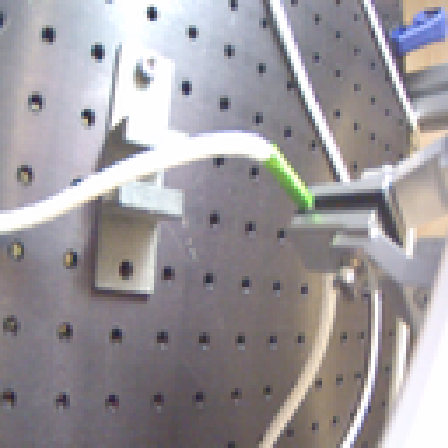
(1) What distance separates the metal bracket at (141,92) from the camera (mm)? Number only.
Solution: 168
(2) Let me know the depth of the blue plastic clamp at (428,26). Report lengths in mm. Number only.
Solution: 289
